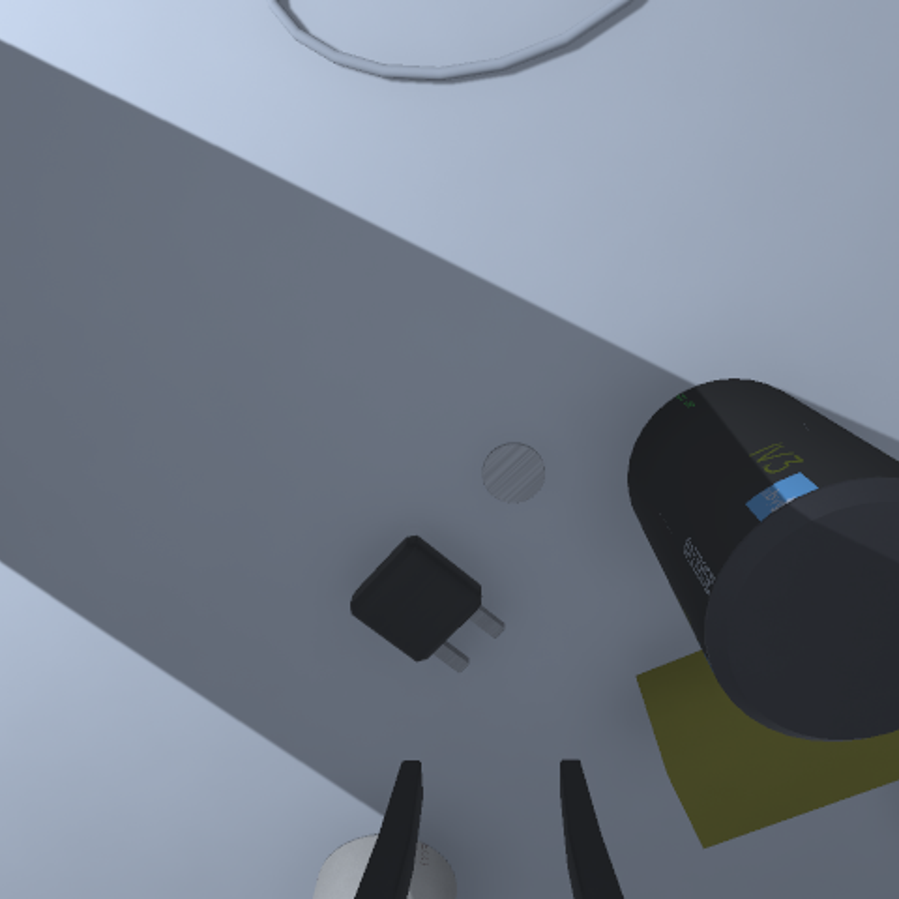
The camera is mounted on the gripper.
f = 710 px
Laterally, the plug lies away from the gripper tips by 2.8 cm to the left.
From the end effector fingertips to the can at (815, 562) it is 8.8 cm.
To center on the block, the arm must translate right.
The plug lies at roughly 27.3 cm from the camera.
